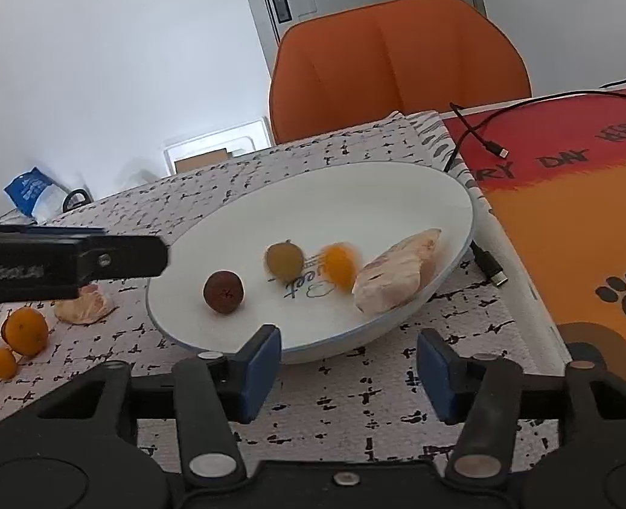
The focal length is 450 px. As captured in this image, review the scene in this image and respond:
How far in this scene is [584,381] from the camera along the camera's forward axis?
0.075 meters

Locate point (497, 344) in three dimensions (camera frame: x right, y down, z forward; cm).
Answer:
(8.7, 4.4, 19.9)

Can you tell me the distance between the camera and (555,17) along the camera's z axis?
0.971 metres

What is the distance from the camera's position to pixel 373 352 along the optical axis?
8.87 inches

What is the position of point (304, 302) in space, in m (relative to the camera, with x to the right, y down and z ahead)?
(-0.005, 0.029, 0.274)

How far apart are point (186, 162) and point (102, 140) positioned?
0.439 metres

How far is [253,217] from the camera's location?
348mm

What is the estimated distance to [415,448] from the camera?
169 millimetres

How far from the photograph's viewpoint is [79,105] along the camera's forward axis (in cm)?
175.9

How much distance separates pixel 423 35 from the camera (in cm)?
76.7

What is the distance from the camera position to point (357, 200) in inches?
13.17

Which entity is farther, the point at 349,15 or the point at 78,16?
the point at 78,16

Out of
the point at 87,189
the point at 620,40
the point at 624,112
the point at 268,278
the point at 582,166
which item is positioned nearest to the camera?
the point at 268,278

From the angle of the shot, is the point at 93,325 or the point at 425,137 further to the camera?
the point at 425,137

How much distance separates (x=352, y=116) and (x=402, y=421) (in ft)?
2.238

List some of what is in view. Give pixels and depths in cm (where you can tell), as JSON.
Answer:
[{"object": "yellow-brown fruit", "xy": [284, 259], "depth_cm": 29.0}, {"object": "small orange kumquat", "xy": [338, 265], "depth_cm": 26.6}, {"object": "peeled segment", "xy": [85, 308], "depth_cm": 33.2}, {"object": "dark red fruit", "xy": [224, 292], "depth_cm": 27.5}, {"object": "chicken breast", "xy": [395, 280], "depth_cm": 18.9}, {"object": "black cable", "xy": [494, 148]}]

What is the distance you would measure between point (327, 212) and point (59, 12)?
192.8cm

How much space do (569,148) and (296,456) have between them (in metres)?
0.363
